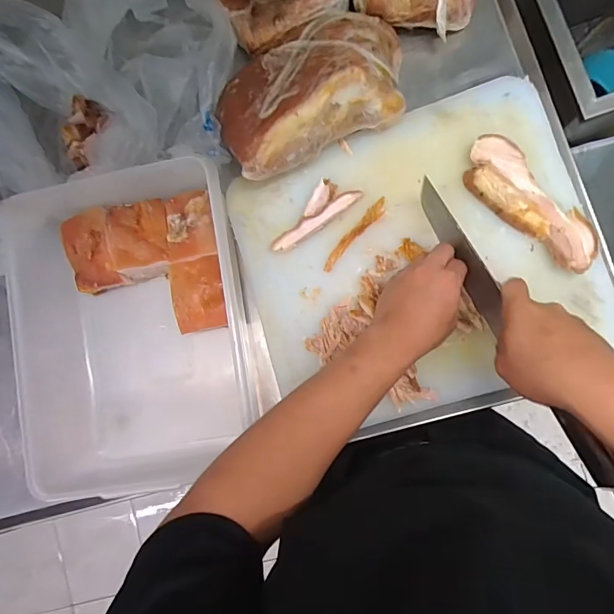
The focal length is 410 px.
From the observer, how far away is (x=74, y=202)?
528 mm

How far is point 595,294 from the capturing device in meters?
0.450

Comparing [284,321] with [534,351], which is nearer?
[534,351]

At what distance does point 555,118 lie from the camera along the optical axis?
18.75 inches

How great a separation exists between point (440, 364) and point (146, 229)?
39.4 cm

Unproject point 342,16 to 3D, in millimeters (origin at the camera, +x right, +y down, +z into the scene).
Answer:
(41, -335, 472)

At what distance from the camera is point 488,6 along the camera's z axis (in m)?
0.515

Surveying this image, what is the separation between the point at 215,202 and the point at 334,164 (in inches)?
6.11

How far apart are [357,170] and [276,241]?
0.432ft

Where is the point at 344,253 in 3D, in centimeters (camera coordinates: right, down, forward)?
(4.6, -6.6, 50.0)

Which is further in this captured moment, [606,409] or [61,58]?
[61,58]

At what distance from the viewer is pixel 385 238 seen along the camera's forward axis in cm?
49.7

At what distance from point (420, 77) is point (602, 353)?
40.8 centimetres

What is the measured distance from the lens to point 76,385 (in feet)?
1.729

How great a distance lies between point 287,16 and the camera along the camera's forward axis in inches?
19.69

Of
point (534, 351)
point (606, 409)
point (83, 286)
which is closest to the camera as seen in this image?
point (606, 409)

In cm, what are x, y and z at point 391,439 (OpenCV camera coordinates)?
(9.7, 15.3, 47.1)

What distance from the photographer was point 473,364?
1.580ft

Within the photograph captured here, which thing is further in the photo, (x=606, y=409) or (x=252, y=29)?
(x=252, y=29)

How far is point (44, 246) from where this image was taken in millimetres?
514

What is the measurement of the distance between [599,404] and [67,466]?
56.2 centimetres

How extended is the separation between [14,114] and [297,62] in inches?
16.59

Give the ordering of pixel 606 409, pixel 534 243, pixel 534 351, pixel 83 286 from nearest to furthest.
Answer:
pixel 606 409, pixel 534 351, pixel 534 243, pixel 83 286
